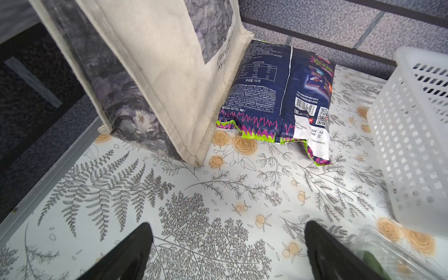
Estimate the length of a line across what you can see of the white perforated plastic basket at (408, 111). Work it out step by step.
Real size ≈ 23.3 cm
Edges: (407, 47), (407, 227)
Size in the image = 227 - 47 = 180 px
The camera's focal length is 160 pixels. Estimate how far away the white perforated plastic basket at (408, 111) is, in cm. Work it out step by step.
Distance from the camera = focal length × real size / size in the image = 160 × 23.3 / 180 = 20.7 cm
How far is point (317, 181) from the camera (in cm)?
23.4
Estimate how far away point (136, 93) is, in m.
0.20
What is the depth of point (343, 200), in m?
0.22
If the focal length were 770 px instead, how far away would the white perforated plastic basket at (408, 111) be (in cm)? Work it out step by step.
Distance from the camera = focal length × real size / size in the image = 770 × 23.3 / 180 = 99.7 cm
